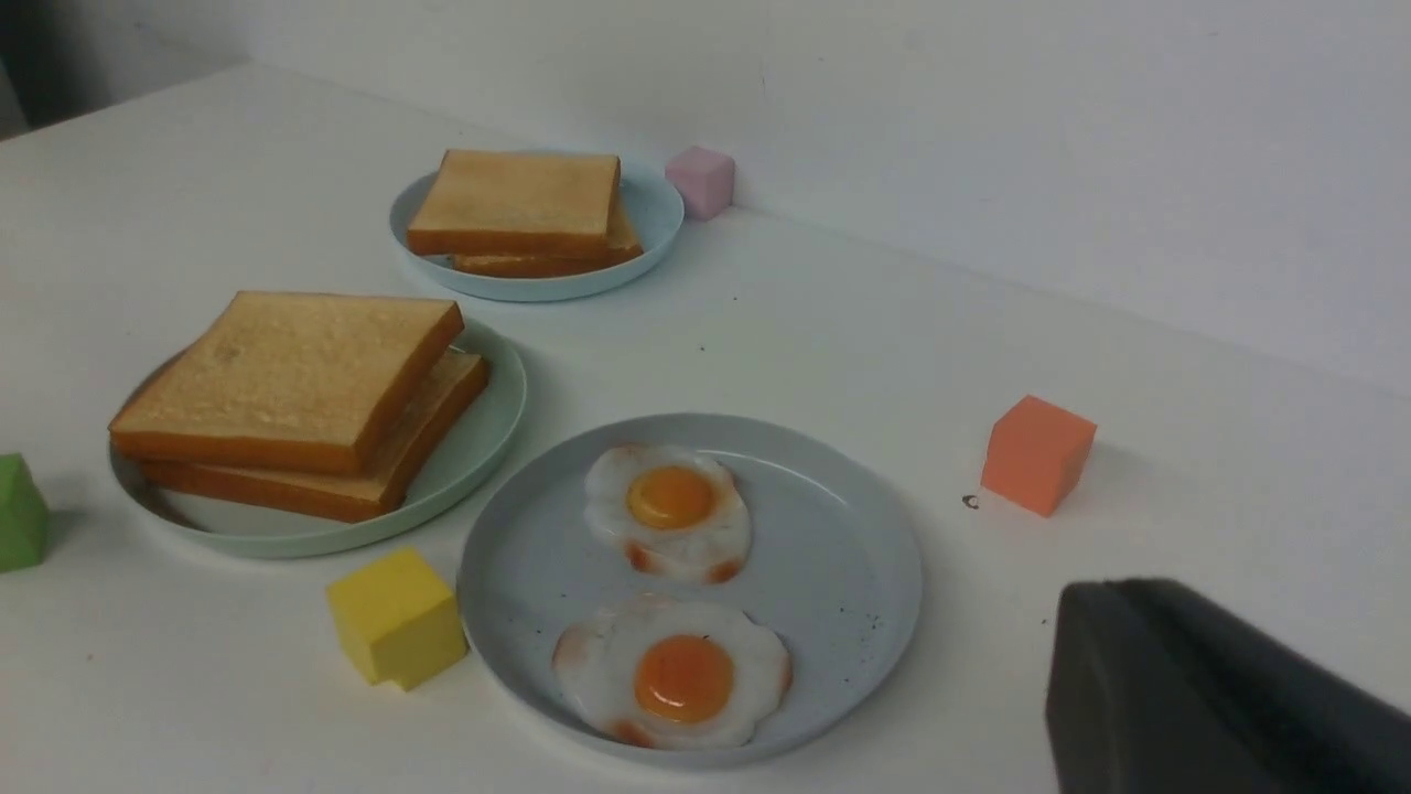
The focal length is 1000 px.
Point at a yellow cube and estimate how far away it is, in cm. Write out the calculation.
Location: (396, 632)
Edges: (369, 565), (428, 679)
Size in the image = sqrt((428 - 369)^2 + (679 - 565)^2) = 128 px
True size: about 4.9 cm
Distance = focal length * true size / size in the image = 1000 * 4.9 / 128 = 38.3 cm
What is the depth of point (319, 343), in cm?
48.0
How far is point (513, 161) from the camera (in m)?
0.670
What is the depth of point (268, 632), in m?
0.398
